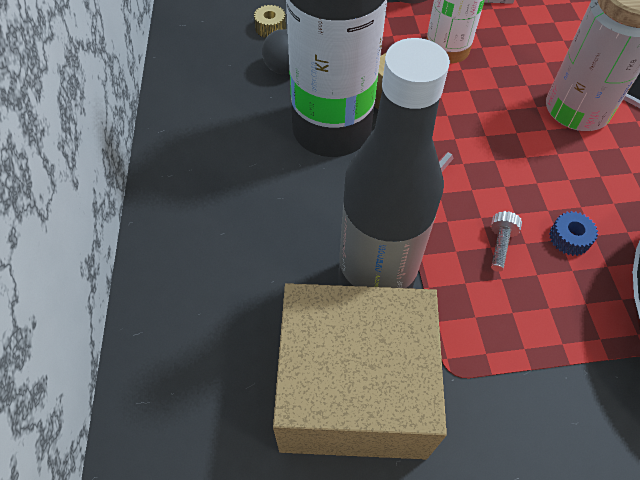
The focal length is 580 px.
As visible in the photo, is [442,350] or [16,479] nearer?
[16,479]

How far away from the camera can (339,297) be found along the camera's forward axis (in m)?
0.39

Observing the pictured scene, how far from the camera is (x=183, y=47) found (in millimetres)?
616

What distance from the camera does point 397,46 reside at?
10.96 inches

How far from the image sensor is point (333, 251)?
487 millimetres

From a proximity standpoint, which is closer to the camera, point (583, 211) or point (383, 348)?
point (383, 348)

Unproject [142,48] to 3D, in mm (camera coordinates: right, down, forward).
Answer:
(-182, -197, 598)

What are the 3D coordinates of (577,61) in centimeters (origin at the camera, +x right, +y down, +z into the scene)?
(22.2, -15.4, 50.2)

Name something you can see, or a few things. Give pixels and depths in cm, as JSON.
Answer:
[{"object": "gear", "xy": [269, 20], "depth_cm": 61.3}, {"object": "box", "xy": [359, 372], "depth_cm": 35.8}]

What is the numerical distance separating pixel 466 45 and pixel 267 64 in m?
0.20

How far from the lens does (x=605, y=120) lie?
1.774 ft

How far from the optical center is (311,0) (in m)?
0.40

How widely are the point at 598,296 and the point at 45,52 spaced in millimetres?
438

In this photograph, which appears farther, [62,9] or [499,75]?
[499,75]

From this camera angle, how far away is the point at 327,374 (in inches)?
14.07

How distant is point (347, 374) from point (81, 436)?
7.48 inches

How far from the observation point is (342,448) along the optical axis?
0.38 metres

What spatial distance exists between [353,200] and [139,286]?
215mm
